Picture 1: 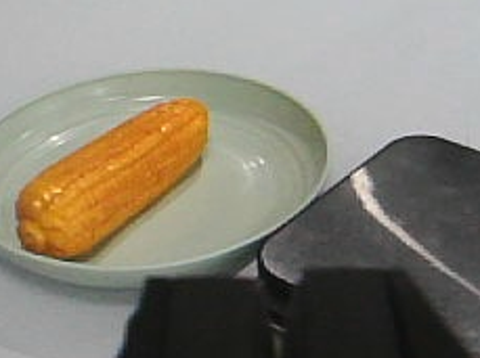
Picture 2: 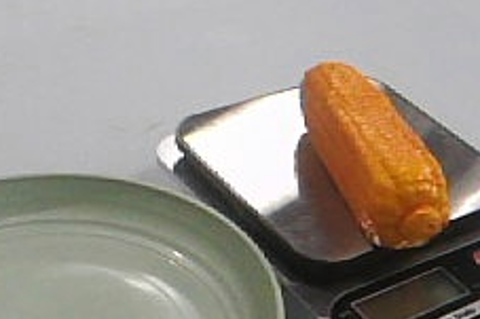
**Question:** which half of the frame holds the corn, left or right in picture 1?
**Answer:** Left

